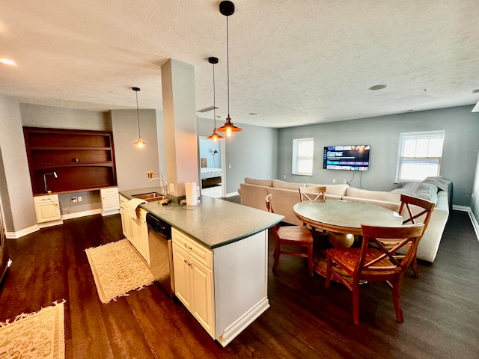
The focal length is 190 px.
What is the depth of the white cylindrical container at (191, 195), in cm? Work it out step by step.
Opposite edges: (190, 181), (191, 206)
Physical size: about 30.7 cm
Size in pixels = sqrt((191 - 190)^2 + (206 - 181)^2) = 25 px
Distance from the camera = focal length * physical size / size in pixels = 190 * 30.7 / 25 = 233.3 cm
